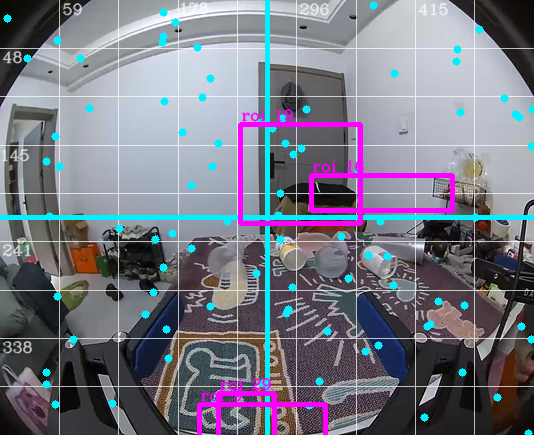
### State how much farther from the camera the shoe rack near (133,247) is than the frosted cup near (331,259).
118.0 centimetres.

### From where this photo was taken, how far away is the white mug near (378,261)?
46.4 centimetres.

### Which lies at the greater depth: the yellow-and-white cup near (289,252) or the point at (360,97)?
The point at (360,97).

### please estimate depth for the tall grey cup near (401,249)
55.1 centimetres.

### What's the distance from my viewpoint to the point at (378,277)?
47.5 centimetres.

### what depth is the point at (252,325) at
34.3 centimetres.

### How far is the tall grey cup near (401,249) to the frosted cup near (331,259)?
26.5 centimetres.

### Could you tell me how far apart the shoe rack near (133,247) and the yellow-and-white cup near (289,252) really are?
178.6 centimetres.

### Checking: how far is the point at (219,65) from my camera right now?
143.8 centimetres.

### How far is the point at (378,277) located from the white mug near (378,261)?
4.6 centimetres.

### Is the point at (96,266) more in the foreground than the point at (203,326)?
No.

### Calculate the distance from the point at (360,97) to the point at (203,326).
198.9 centimetres.

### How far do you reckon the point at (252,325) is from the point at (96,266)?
240.8 centimetres.

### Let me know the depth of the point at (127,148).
154.8 centimetres.

